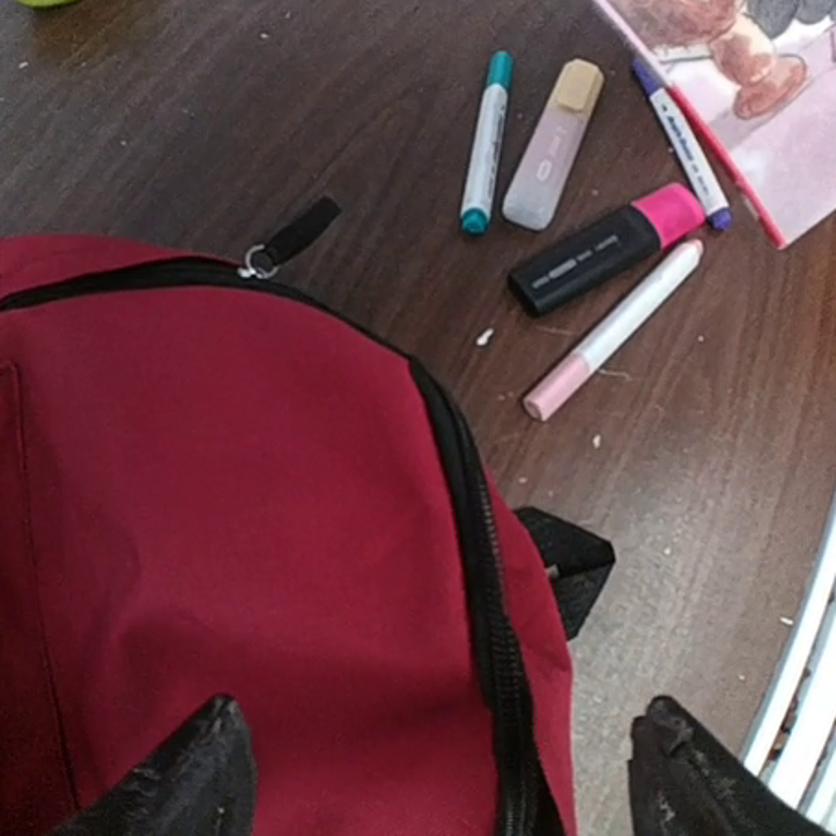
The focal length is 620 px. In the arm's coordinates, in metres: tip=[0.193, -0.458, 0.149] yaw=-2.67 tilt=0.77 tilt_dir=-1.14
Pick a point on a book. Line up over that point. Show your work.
Book: pixel (814, 61)
Where the gripper would land: (434, 710)
Offset right in the image ≈ 0.075 m
Offset up in the image ≈ 0.119 m
Image right, in the arm's axes = (cos(yaw), sin(yaw)) = (cos(-2.67), sin(-2.67)) = (-0.891, -0.454)
Image up, in the arm's axes = (-sin(yaw), cos(yaw)) = (0.454, -0.891)
Move = offset right * image right + offset up * image up = 0.075 * (-0.891, -0.454) + 0.119 * (0.454, -0.891) = (-0.013, -0.140) m
Goal = tip + move = (0.193, -0.458) + (-0.013, -0.140) = (0.180, -0.598) m
Distance to move = sqrt((-0.013)^2 + (-0.140)^2) = 0.141 m
Already lined up (within 0.02 m)? 0.141 >= 0.02, so no
